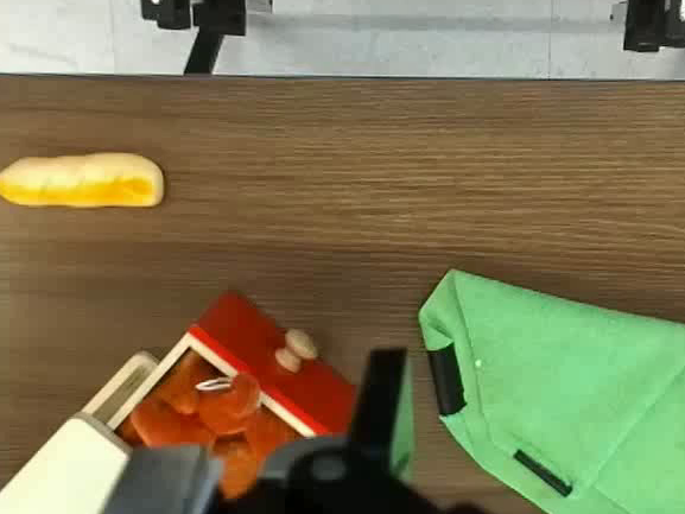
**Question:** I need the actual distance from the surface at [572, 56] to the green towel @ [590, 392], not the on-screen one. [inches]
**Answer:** Roughly 32.2 inches.

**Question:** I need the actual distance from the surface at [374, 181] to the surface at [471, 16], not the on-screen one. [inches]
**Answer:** Roughly 31.0 inches.

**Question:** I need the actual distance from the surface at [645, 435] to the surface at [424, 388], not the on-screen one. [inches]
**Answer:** Roughly 6.2 inches.

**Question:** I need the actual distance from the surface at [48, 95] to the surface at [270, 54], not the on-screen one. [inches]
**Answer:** Roughly 30.5 inches.

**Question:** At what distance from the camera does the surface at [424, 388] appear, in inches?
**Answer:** Roughly 23.9 inches.

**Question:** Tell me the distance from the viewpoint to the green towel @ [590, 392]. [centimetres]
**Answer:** Roughly 56.9 centimetres.

